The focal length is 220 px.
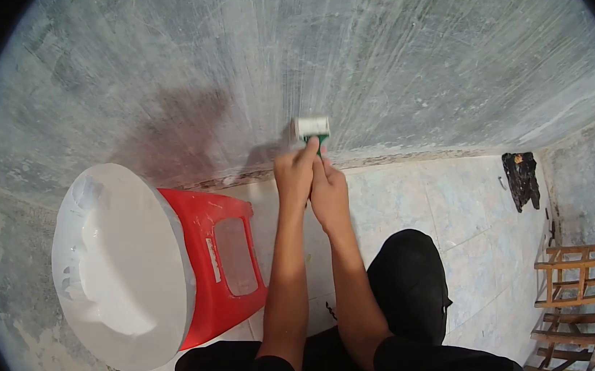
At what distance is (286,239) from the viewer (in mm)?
350

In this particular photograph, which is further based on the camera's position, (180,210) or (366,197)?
(366,197)

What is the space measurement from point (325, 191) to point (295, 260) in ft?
0.41

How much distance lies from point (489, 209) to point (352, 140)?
921 mm

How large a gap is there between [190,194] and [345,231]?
245 millimetres

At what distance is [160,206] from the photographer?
18.0 centimetres

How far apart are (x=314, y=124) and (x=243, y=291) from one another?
22.23 inches

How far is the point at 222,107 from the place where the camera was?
340 millimetres

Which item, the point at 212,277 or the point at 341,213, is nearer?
the point at 212,277

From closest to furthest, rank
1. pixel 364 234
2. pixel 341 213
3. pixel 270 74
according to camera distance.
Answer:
pixel 270 74 → pixel 341 213 → pixel 364 234

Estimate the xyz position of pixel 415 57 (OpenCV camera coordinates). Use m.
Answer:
(0.183, -0.211, 0.278)

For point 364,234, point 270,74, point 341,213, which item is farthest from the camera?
point 364,234

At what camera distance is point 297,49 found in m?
0.26

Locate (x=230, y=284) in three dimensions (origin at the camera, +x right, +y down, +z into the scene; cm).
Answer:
(-21.8, 31.4, 64.3)

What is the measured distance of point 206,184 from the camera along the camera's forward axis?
66.7 cm

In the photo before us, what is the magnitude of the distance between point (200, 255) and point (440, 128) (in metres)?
0.68

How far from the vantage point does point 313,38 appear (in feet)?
0.78

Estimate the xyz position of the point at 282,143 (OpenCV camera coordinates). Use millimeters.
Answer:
(-35, -102, 526)

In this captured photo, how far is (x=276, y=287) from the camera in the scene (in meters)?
0.34

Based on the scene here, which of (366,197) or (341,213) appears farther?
(366,197)

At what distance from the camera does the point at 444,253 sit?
2.450 feet

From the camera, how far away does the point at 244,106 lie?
356 millimetres

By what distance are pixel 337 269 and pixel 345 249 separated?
4.5 centimetres
